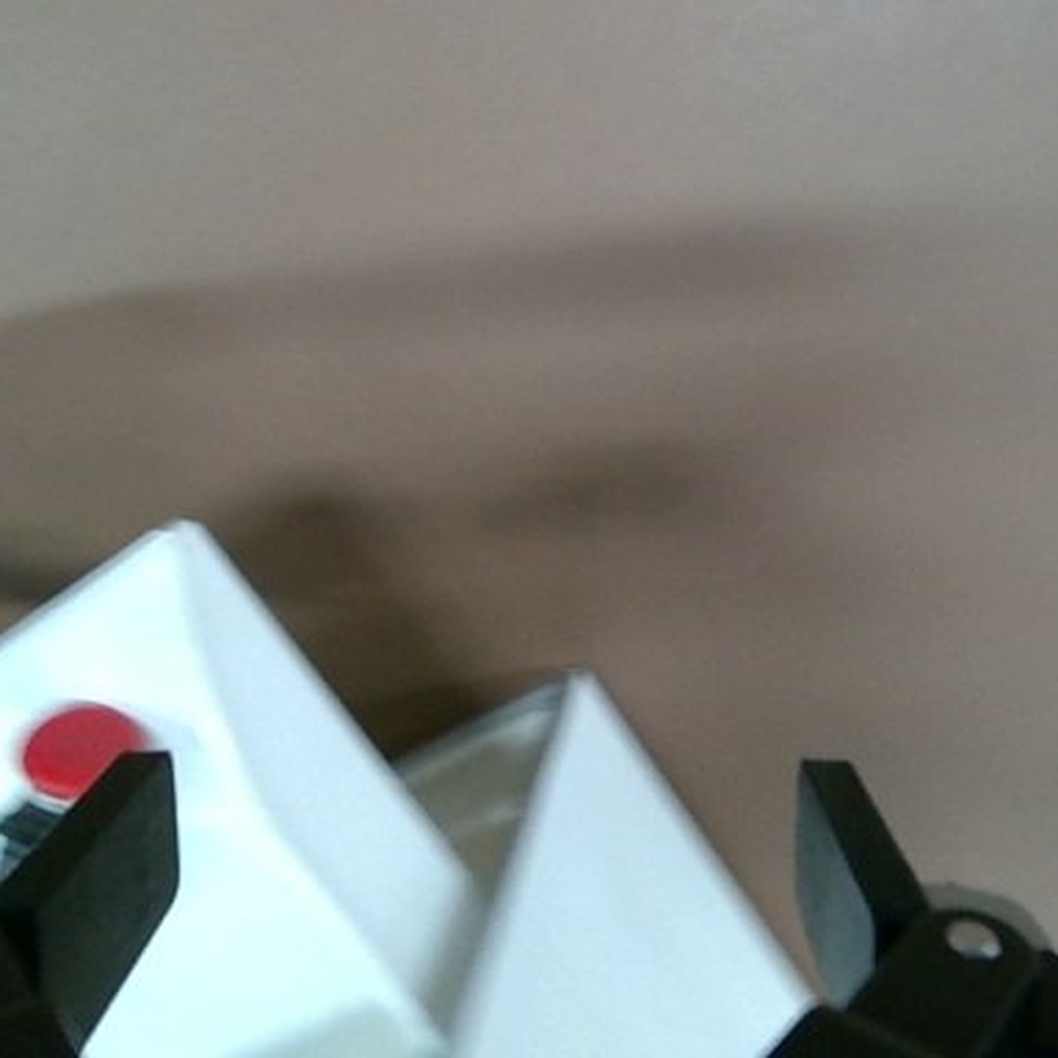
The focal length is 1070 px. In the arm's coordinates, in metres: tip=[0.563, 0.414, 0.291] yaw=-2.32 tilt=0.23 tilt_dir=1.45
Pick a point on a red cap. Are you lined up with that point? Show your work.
Red cap: pixel (84, 747)
Where the gripper would land: (666, 367)
Gap right in the picture ≈ -0.175 m
Gap up in the picture ≈ -0.096 m
Picture right, in the arm's axes = (cos(yaw), sin(yaw)) = (cos(-2.32), sin(-2.32)) = (-0.681, -0.732)
Picture up, in the arm's axes = (-sin(yaw), cos(yaw)) = (0.732, -0.681)
Move = gap right * picture right + gap up * picture up = -0.175 * (-0.681, -0.732) + (-0.096) * (0.732, -0.681) = (0.049, 0.193) m
Goal = tip + move = (0.563, 0.414) + (0.049, 0.193) = (0.612, 0.607) m
Distance to move = sqrt(0.049^2 + 0.193^2) = 0.199 m
Lined up (within 0.02 m)? 0.199 >= 0.02, so no
